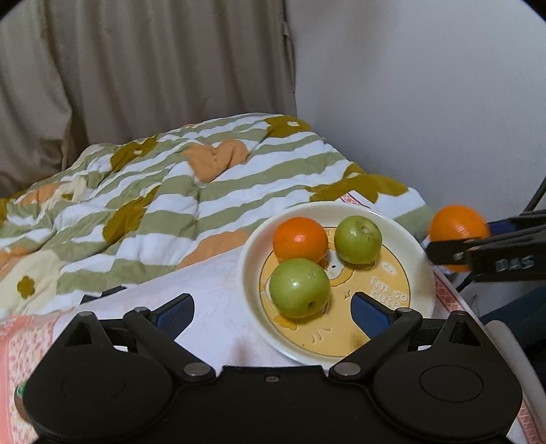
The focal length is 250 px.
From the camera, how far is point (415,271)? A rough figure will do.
24 centimetres
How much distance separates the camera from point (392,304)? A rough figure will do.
23 centimetres
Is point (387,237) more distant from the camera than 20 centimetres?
yes
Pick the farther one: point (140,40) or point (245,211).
point (140,40)
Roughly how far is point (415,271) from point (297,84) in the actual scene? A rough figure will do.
118 centimetres
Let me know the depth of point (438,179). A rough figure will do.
63 centimetres
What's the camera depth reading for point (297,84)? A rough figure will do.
110 centimetres
